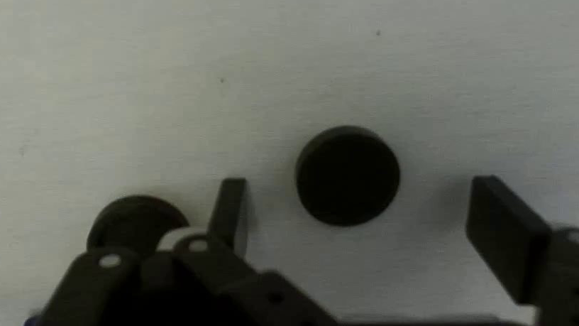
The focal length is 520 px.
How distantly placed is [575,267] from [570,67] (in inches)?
2.79

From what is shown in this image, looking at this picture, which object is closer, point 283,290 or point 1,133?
point 283,290

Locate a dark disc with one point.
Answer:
(348, 176)

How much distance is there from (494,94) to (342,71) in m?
0.046

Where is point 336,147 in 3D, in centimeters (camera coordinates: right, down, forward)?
(1.3, -0.5, 15.0)

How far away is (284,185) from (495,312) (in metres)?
0.093

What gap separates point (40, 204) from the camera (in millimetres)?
155

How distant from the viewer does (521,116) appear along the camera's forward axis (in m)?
0.160

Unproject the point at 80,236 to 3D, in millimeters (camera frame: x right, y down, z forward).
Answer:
(-65, 23, 161)

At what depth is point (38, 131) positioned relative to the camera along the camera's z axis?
5.70 inches

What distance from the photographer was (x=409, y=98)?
0.503 ft

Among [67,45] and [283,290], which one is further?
[67,45]

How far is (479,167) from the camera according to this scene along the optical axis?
6.52 inches

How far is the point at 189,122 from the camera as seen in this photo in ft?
0.488

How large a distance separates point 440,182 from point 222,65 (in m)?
0.078

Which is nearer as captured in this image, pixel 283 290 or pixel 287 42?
pixel 283 290

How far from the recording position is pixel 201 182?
15.7 centimetres

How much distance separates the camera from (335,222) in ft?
0.525
